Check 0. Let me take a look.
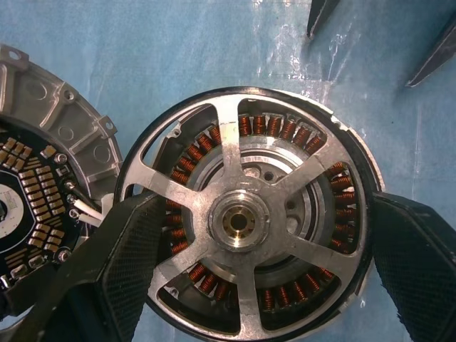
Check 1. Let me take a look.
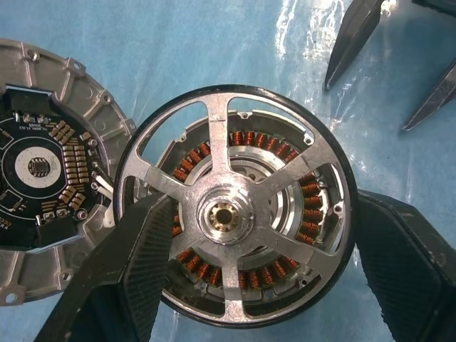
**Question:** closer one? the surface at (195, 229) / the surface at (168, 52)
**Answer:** the surface at (195, 229)

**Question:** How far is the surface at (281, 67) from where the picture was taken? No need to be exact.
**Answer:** 18 cm

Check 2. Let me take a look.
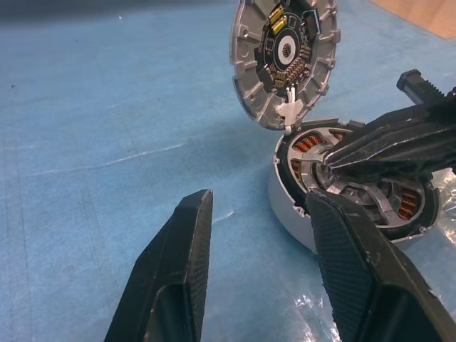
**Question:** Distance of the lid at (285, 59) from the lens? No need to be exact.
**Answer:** 16 cm

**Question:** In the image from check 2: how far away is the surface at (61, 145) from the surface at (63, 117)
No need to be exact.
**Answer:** 3 cm

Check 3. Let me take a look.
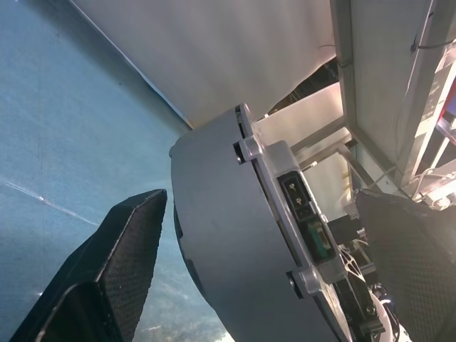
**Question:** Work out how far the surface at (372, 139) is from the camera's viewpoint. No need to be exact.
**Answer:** 78 cm

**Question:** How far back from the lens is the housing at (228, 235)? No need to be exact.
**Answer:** 8 cm

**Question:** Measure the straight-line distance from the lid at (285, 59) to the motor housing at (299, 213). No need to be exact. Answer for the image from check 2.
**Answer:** 9 cm

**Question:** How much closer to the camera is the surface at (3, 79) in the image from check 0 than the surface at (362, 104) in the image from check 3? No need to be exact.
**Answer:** 63 cm

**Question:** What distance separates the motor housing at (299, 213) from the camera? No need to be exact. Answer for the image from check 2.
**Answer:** 14 cm

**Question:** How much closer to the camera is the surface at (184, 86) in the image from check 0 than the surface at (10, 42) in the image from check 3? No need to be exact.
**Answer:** 9 cm

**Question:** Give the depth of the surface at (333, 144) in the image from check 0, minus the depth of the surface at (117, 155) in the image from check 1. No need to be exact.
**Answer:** -4 cm

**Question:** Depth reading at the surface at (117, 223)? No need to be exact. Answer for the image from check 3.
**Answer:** 7 cm

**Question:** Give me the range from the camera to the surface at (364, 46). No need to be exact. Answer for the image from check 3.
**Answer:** 53 cm

